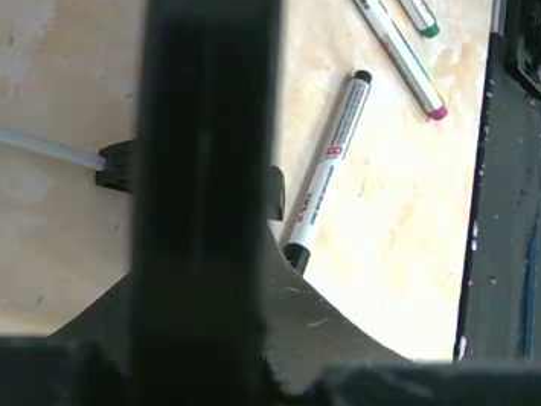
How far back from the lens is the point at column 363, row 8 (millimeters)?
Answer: Depth: 335 millimeters.
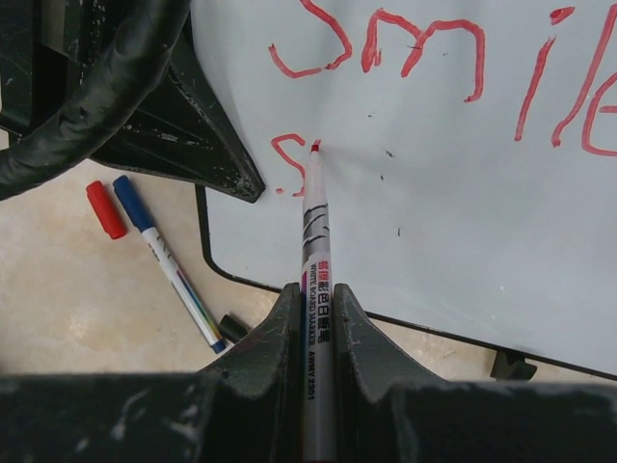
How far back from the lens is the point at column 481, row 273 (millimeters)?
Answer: Depth: 216 millimeters.
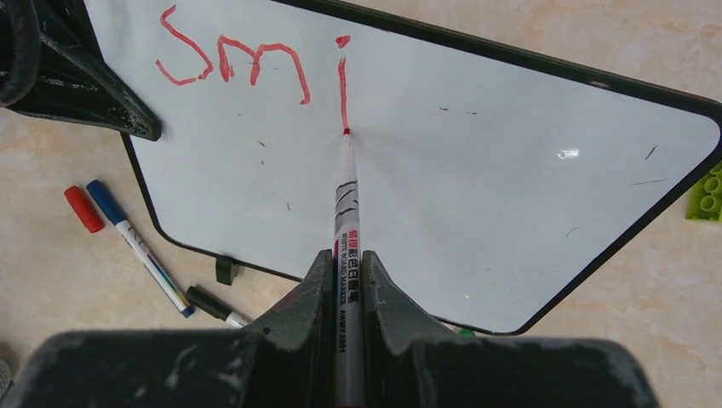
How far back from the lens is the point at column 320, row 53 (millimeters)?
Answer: Depth: 165 millimeters.
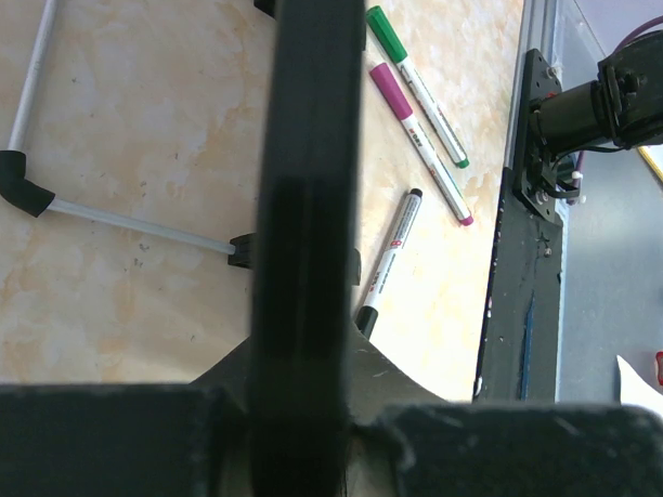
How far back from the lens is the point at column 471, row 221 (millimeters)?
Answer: Depth: 376 millimeters.
